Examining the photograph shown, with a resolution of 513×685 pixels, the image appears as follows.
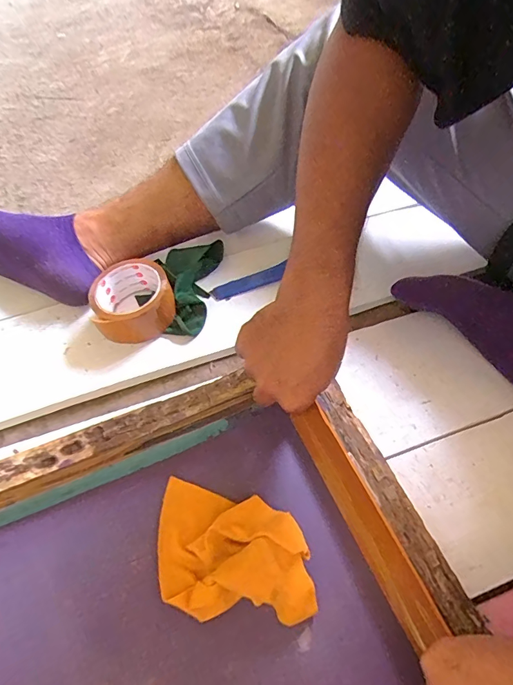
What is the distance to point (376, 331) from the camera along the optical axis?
0.527 meters

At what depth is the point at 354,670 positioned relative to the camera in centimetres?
33.1

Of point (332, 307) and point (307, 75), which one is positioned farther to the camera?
point (307, 75)

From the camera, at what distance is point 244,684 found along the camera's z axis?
0.335 meters

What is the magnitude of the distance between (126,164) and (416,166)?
0.511m

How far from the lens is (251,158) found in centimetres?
51.5

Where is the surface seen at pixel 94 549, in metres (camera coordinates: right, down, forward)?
(-0.148, 0.189, 0.388)

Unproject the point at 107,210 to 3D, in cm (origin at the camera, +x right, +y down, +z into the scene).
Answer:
(-18.8, -16.7, 54.0)

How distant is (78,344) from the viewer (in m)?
0.520

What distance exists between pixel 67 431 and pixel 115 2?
4.021 ft

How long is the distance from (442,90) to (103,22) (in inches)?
43.12

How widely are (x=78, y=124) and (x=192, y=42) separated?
415 millimetres

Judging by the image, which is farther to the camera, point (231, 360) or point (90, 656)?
point (231, 360)

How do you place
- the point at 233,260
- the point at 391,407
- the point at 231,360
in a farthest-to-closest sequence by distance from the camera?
the point at 233,260 → the point at 231,360 → the point at 391,407

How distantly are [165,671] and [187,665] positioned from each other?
17 mm

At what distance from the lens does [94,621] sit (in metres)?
0.357

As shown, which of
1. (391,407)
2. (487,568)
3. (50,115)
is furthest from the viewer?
(50,115)

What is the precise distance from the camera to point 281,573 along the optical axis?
345 mm

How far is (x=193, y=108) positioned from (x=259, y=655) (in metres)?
0.911

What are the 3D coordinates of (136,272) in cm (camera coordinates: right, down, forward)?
(-15.1, -8.8, 53.7)

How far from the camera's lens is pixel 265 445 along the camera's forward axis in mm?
434

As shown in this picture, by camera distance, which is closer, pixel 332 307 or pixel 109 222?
pixel 332 307

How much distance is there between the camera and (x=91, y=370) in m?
0.495
